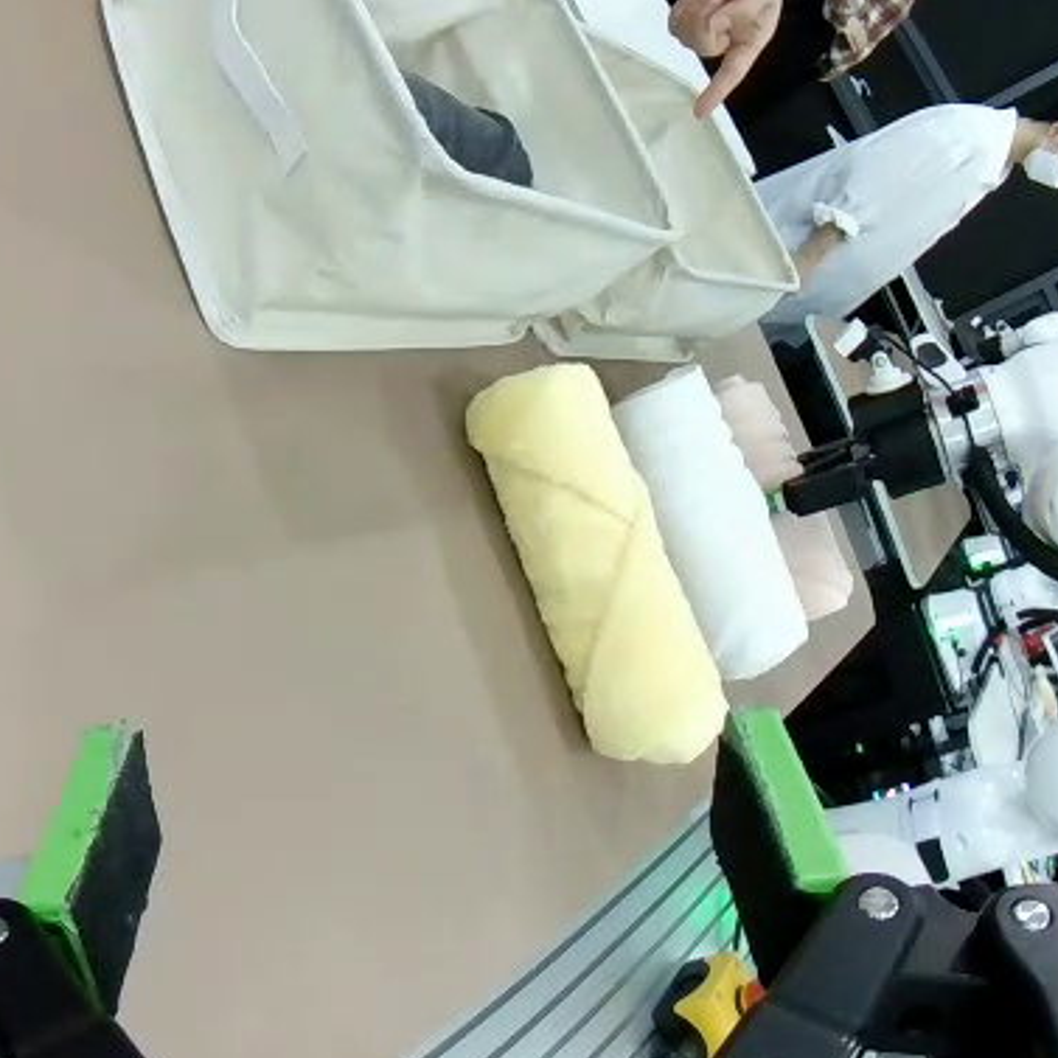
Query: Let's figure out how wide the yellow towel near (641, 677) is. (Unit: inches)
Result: 2.8 inches.
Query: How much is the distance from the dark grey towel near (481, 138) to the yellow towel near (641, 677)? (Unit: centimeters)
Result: 31.7 centimeters.
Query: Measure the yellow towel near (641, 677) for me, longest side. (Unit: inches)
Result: 8.7 inches.
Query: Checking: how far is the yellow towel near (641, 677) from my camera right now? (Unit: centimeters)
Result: 50.8 centimeters.
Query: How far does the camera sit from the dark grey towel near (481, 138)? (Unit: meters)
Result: 0.575 meters.
